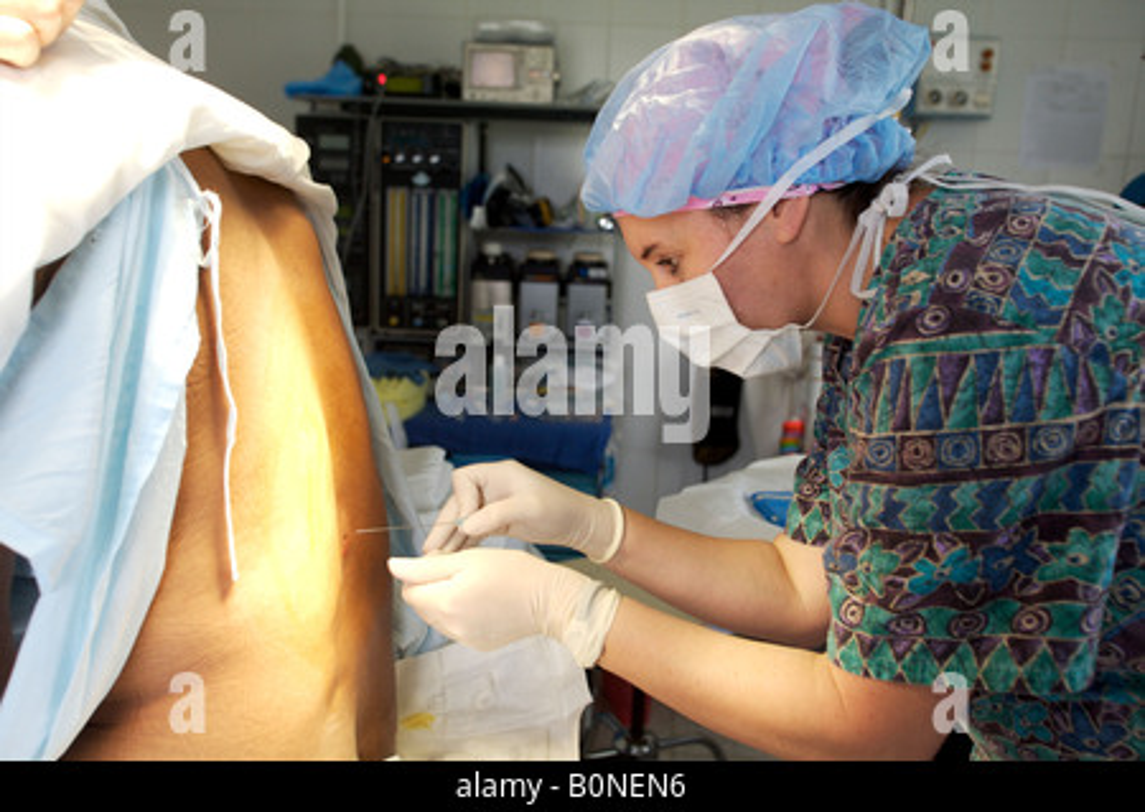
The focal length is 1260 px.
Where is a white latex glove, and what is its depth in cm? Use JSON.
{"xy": [507, 599], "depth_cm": 105.5}
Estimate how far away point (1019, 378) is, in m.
0.898
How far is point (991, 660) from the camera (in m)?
0.921
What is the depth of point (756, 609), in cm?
122.3
